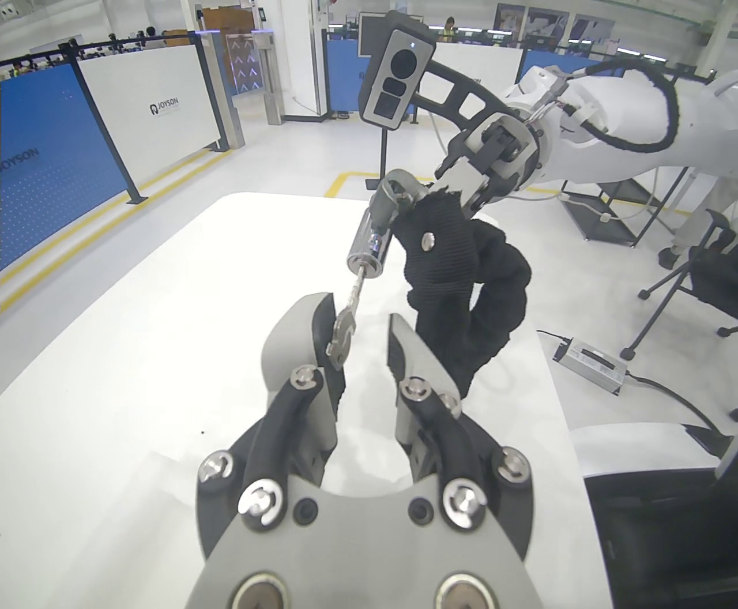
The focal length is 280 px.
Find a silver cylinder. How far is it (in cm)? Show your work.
Location: (370, 246)
Edge pixels: (354, 238), (387, 251)
Size in the image = sqrt((387 - 354)^2 + (251 - 238)^2) = 35 px
True size: about 1.6 cm
Distance = focal length * true size / size in the image = 280 * 1.6 / 35 = 12.8 cm
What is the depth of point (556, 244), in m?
1.81
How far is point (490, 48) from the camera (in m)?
3.10
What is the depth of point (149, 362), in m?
0.30
